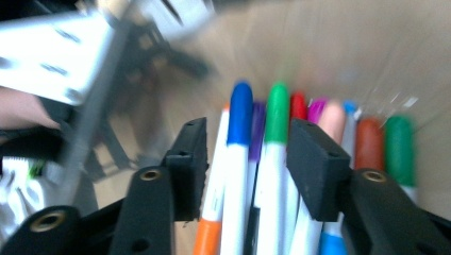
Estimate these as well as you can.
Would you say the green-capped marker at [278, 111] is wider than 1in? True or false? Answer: False
